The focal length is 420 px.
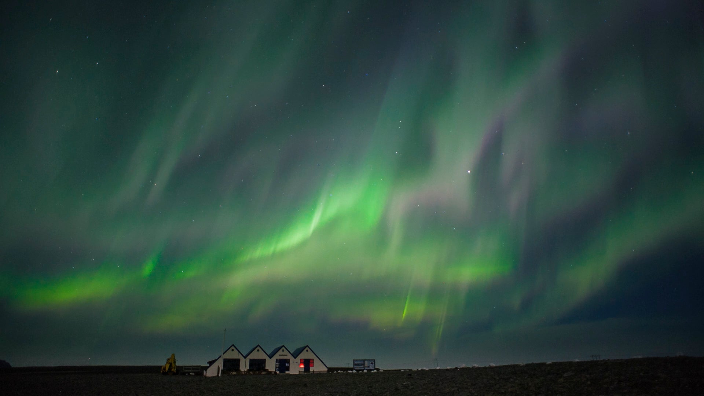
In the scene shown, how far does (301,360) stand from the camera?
73.4m

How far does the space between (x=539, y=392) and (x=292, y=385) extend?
24503mm

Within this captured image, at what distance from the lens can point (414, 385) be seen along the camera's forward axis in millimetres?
29578

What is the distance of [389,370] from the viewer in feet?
213

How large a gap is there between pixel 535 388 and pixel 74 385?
159 ft

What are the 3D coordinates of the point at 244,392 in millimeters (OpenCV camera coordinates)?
(-9262, 16741, 35781)

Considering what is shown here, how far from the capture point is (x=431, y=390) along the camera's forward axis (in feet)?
86.4

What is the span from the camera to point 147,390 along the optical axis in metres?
40.2

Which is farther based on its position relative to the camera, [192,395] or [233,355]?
[233,355]

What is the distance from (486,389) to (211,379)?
41.3m

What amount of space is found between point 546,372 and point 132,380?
169 ft

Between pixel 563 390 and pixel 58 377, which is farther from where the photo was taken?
pixel 58 377

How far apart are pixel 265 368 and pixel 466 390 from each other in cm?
5586

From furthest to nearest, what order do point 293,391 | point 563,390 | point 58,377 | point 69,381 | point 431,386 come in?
point 58,377, point 69,381, point 293,391, point 431,386, point 563,390

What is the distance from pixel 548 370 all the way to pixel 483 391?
577 centimetres

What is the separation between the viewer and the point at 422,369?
49.7m

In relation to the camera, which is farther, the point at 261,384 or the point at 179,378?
the point at 179,378

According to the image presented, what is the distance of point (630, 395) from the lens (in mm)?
18406

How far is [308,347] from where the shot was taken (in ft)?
246

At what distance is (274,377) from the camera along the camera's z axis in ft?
172

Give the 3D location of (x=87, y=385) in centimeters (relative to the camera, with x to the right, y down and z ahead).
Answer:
(-3007, 2127, 4725)

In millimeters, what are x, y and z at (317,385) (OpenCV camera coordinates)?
(-3068, 16640, 36812)

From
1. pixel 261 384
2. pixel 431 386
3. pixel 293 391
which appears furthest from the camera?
pixel 261 384
